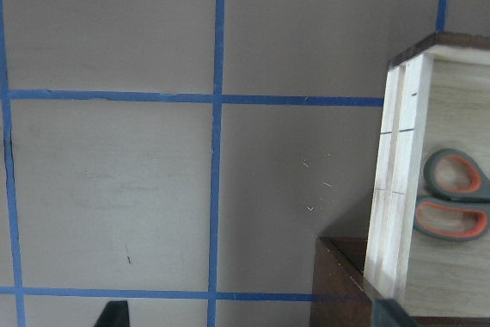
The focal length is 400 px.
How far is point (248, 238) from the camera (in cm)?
48.0
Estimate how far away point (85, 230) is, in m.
0.479
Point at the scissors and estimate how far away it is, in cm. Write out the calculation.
Location: (456, 214)
Edge pixels: (449, 240), (458, 149)
Size in the image = sqrt((458 - 449)**2 + (240 - 149)**2) = 91 px
Actual size ~ 8.4 cm
Distance from the camera = focal length * actual size / size in the image = 400 * 8.4 / 91 = 36.9 cm
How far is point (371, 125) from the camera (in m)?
0.457
